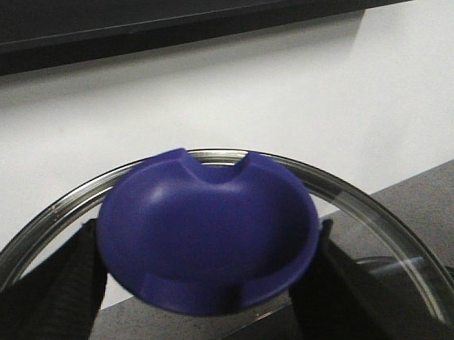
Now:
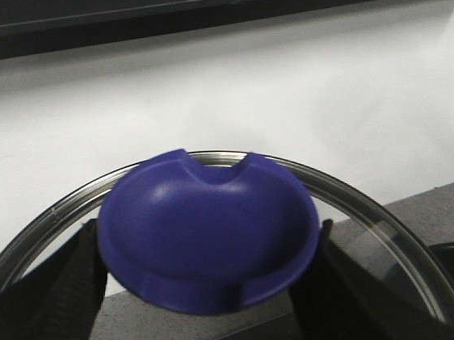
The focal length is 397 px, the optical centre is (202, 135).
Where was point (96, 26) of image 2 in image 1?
out of view
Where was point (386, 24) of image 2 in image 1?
[298, 47]
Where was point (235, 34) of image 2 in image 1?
[149, 60]
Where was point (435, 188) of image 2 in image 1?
hidden
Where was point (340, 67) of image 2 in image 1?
[258, 89]
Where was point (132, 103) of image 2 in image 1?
[42, 134]
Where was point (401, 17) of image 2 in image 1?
[312, 40]
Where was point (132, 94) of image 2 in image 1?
[41, 125]
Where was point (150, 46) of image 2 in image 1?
[58, 75]
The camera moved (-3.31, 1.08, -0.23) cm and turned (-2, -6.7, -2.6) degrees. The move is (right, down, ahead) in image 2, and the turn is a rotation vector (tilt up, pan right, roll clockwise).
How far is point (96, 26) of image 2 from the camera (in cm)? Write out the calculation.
Match in image 1: out of view, so can't triangulate
Depth by eye ≈ 26.2 cm
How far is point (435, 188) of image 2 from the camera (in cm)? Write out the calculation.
Match in image 1: hidden, so can't triangulate
Depth by eye ≈ 58.3 cm
